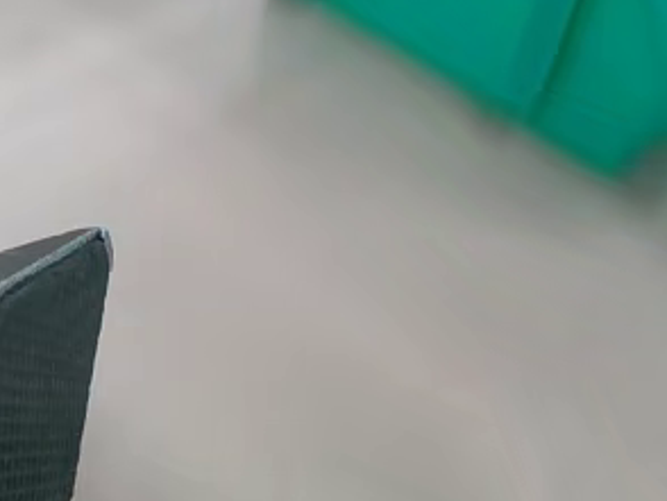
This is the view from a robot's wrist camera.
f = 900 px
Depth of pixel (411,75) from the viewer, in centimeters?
roughly 28.7 centimeters

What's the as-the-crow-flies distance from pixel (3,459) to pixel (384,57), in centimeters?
roughly 23.8 centimeters

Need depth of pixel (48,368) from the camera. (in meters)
roughly 0.083 meters

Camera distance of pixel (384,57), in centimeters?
roughly 29.3 centimeters

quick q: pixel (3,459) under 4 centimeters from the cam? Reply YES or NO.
NO

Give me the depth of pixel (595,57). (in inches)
roughly 9.8 inches

